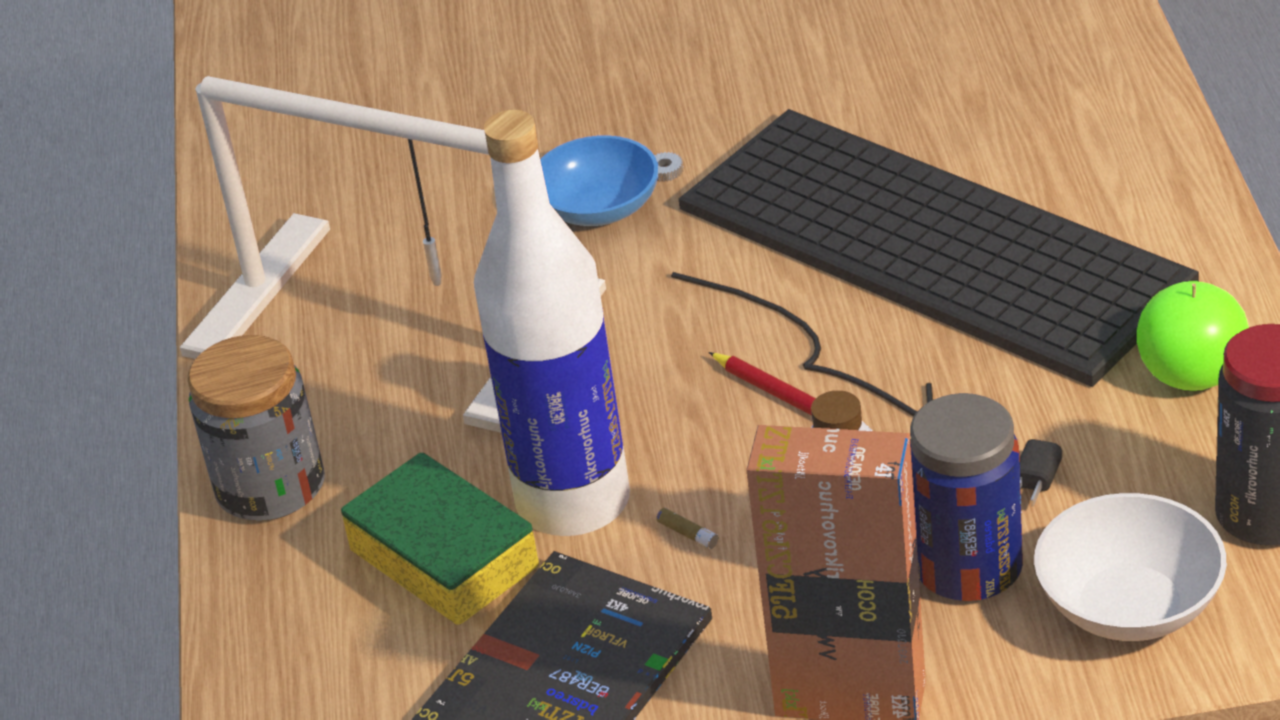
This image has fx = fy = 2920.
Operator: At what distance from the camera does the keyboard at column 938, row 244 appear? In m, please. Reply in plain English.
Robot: About 2.04 m from the camera.
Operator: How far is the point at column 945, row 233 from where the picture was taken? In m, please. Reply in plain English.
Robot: 2.05 m.
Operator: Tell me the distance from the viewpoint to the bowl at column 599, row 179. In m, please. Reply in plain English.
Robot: Its depth is about 2.17 m.
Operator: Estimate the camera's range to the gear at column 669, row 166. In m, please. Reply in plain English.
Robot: Somewhere near 2.16 m.
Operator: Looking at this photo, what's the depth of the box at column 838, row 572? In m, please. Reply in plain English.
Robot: Looks like 1.66 m.
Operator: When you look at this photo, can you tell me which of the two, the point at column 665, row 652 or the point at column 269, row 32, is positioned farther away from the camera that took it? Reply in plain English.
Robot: The point at column 269, row 32 is further away.
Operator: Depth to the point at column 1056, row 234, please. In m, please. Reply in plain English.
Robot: Roughly 2.04 m.
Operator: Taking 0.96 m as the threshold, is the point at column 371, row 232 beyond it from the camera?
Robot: yep
